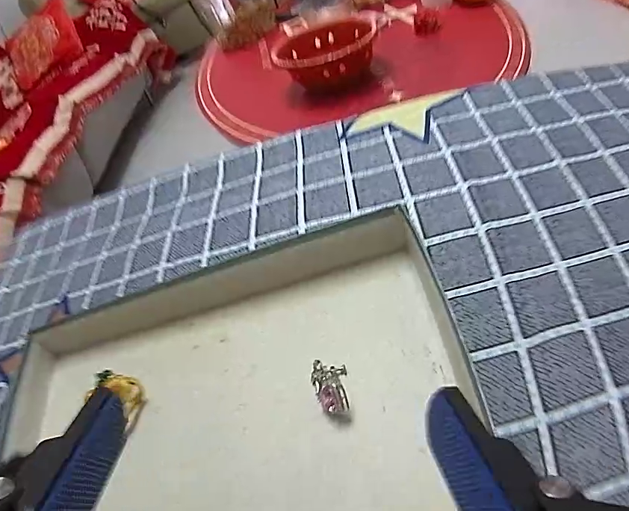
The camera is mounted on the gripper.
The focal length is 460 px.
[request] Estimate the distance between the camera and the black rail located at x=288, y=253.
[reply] not in this picture
